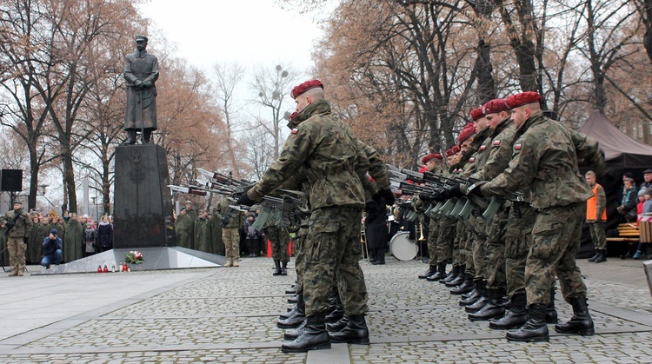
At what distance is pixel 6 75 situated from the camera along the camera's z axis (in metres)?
28.3

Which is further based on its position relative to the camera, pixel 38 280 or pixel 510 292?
pixel 38 280

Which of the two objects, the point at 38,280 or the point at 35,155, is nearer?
the point at 38,280

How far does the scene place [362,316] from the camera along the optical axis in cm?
580

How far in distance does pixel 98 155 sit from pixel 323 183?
36.3 meters

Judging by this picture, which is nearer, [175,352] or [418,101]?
[175,352]

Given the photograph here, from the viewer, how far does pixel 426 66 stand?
24.7m

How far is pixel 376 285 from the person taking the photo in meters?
10.8

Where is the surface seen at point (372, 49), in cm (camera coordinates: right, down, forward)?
(163, -462, 2342)

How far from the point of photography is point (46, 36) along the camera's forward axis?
3022 centimetres

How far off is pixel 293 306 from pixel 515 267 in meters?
3.00

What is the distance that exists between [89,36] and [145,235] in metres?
16.8

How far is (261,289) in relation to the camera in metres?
10.7

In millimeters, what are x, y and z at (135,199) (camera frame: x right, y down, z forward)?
(-5127, 467, 18000)

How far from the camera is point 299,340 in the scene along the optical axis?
17.6 ft

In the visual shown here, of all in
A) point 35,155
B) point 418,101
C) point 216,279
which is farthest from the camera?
point 35,155

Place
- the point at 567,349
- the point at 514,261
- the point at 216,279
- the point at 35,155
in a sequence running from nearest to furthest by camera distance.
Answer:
the point at 567,349, the point at 514,261, the point at 216,279, the point at 35,155

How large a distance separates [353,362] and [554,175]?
7.78 ft

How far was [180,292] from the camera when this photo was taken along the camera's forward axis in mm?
10625

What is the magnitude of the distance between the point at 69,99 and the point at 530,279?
3187 centimetres

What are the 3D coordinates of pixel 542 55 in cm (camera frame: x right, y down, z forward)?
(676, -396, 2088)

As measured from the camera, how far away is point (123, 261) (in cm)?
1723

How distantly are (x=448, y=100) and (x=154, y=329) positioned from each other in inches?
825
